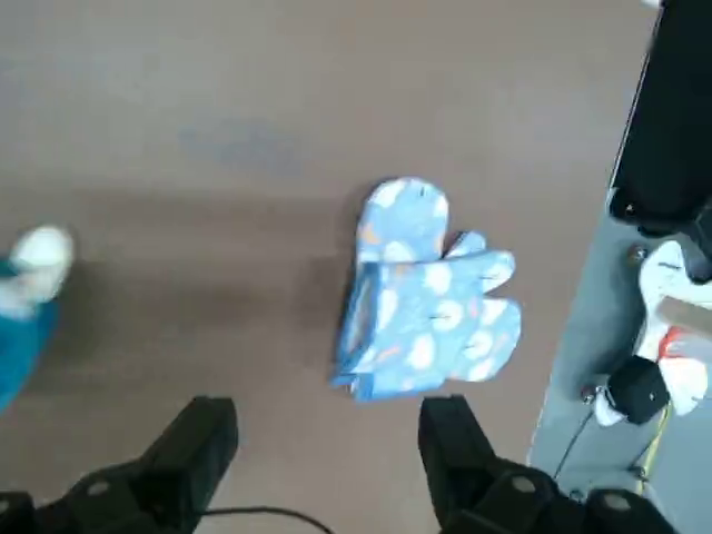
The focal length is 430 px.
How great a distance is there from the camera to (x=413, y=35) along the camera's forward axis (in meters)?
0.429

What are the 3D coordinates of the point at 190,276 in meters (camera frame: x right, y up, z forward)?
(-0.161, -0.005, 0.409)

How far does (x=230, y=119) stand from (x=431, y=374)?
0.370 meters

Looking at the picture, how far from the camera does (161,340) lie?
41.5 centimetres

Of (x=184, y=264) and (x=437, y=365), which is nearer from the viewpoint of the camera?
(x=184, y=264)

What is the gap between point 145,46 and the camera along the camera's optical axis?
1.127ft

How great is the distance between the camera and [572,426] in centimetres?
204.4

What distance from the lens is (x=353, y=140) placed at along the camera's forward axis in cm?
43.6

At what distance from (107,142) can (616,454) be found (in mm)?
2716

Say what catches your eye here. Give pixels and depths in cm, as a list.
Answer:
- doll [25, 306]: 25.9 cm
- mitt [425, 294]: 47.3 cm

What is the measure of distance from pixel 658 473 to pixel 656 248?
1.602 meters

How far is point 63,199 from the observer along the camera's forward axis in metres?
0.351

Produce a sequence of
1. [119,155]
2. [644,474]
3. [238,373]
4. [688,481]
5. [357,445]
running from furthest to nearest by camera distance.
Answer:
[688,481]
[644,474]
[357,445]
[238,373]
[119,155]

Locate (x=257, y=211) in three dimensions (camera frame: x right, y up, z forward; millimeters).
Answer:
(-99, 58, 417)

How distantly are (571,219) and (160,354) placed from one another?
1.763 ft

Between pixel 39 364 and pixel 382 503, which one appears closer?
pixel 39 364

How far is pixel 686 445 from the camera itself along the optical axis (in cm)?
258.3

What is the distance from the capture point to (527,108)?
509 millimetres
